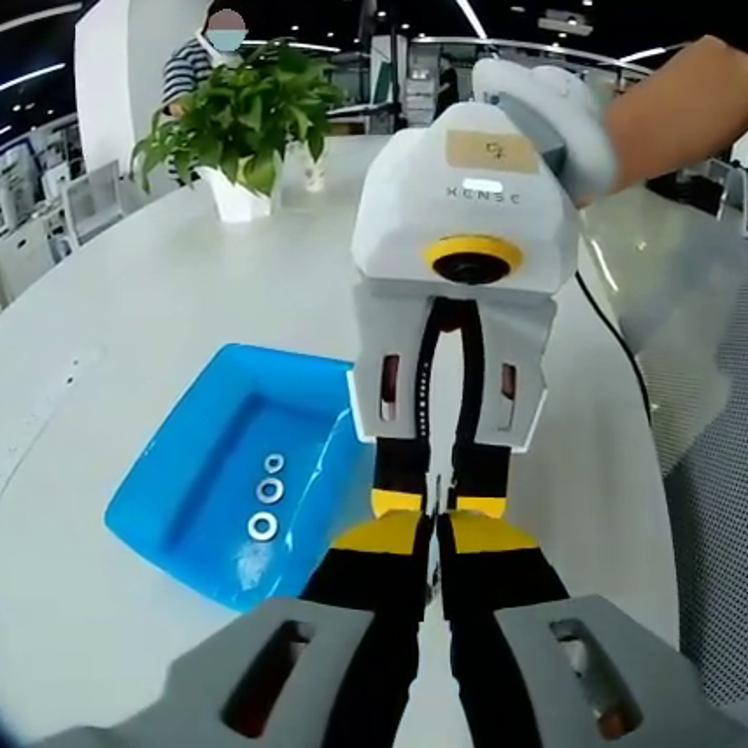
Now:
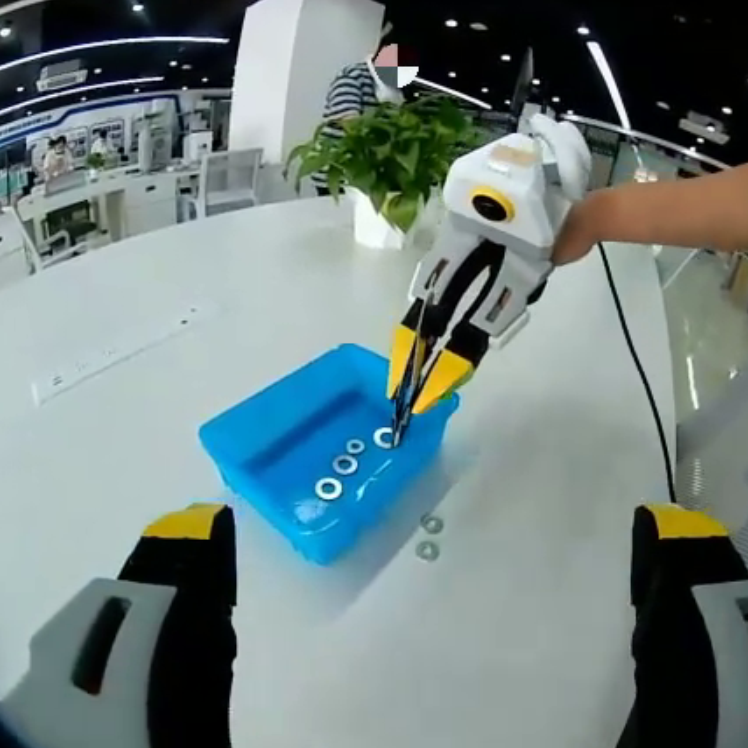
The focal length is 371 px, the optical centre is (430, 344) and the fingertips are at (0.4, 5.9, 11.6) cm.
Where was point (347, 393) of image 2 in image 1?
[247, 400]
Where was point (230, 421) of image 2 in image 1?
[132, 490]
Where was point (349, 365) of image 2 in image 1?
[238, 367]
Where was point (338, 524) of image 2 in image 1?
[286, 577]
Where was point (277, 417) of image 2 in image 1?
[180, 464]
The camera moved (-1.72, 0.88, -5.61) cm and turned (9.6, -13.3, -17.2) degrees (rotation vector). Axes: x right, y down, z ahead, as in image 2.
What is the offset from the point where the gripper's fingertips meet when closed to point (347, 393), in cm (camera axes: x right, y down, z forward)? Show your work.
Same point in image 1: (247, 400)
Lens distortion: too large to triangulate
Depth: about 34.0 cm
Right of the camera: about -7.8 cm
Down from the camera: about 4.6 cm
Offset = (right, down, depth) - fingertips = (-7.8, 4.6, 34.0) - (0.4, 5.9, 11.6) = (-8.2, -1.3, 22.4) cm
Would closing now pinch that exact spot? no
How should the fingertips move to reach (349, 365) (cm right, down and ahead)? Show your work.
Same point in image 1: (238, 367)
Lens distortion: too large to triangulate
Depth: about 33.3 cm
Right of the camera = (x - centre x) * depth / focal length = (349 - 430) * 33.3 / 371 = -7.3 cm
Down from the camera = (y - centre y) * depth / focal length = (365 - 344) * 33.3 / 371 = 1.9 cm
Offset = (right, down, depth) - fingertips = (-7.3, 1.9, 33.3) - (0.4, 5.9, 11.6) = (-7.7, -4.0, 21.7) cm
Would closing now pinch that exact spot? no
